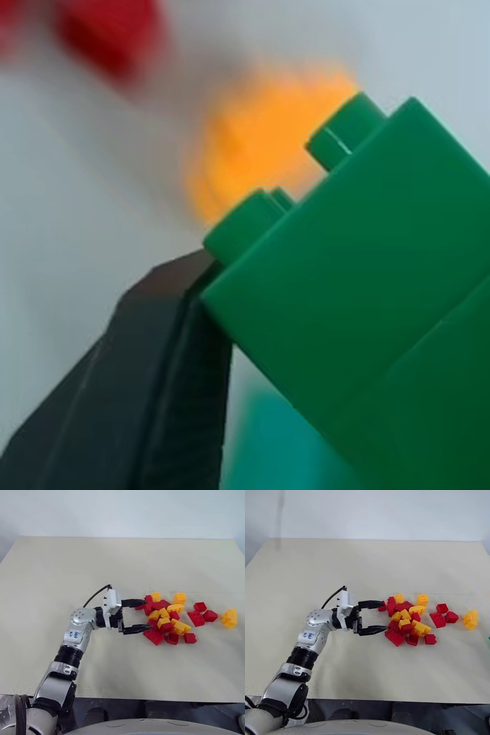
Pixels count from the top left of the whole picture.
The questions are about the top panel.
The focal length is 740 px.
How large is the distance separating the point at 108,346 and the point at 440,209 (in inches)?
1.48

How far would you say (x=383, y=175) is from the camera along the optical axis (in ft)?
0.260

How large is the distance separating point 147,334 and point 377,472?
2.9 centimetres

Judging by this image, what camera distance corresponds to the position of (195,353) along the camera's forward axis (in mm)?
83

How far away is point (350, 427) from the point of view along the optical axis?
3.22 inches

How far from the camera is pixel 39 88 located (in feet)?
0.827

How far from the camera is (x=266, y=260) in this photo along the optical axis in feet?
0.269

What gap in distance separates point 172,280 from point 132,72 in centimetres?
18.2

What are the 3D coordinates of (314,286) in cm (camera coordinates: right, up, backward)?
(0.8, -0.5, -8.1)

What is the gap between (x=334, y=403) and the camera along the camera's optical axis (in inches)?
3.23

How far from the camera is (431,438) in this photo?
0.262 feet

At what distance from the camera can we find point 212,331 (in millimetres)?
91

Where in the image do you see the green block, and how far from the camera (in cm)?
(420, 313), 7.9 cm

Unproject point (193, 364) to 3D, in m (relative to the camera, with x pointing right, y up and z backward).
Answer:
(-0.005, -0.013, -0.082)
